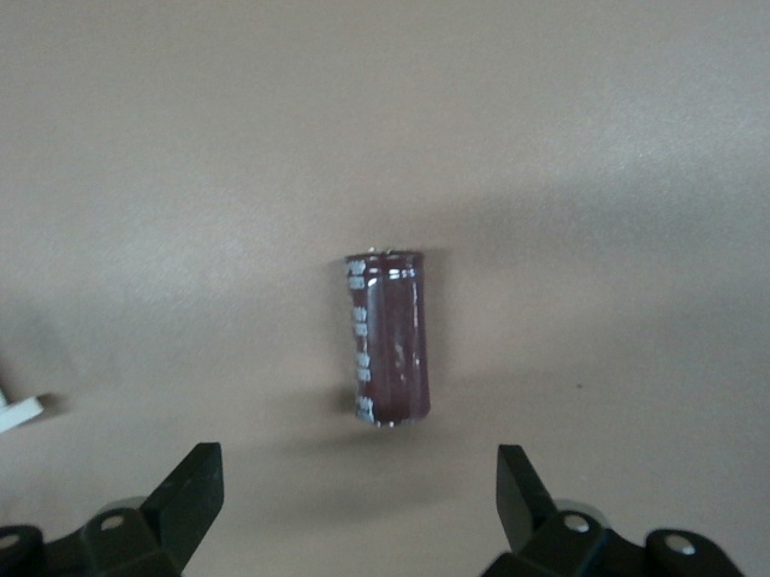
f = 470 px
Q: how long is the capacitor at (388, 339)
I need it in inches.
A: 2.5 in
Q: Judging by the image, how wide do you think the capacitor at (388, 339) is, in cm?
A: 2.5 cm
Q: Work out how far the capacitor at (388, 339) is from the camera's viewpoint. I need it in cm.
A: 16.2 cm
